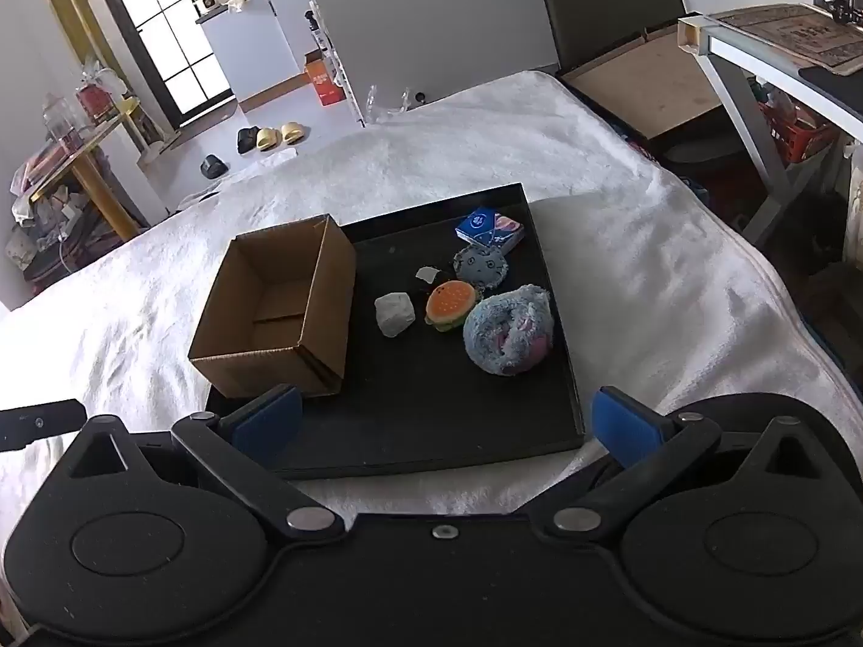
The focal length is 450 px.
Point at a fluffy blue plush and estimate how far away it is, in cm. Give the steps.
Location: (509, 329)
Endpoints: (465, 348), (553, 318)
Size in the image = sqrt((553 - 465)^2 + (348 - 318)^2) = 93 px
Actual size: about 8.2 cm
Distance = focal length * actual size / size in the image = 450 * 8.2 / 93 = 39.7 cm
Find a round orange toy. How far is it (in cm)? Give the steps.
Location: (451, 301)
Endpoints: (434, 327), (465, 281)
Size in the image = sqrt((465 - 434)^2 + (327 - 281)^2) = 55 px
Actual size: about 5.7 cm
Distance = focal length * actual size / size in the image = 450 * 5.7 / 55 = 46.6 cm
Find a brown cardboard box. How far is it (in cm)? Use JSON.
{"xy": [275, 312], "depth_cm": 53.6}
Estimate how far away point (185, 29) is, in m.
2.404
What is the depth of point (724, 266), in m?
0.406
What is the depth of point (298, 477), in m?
0.390
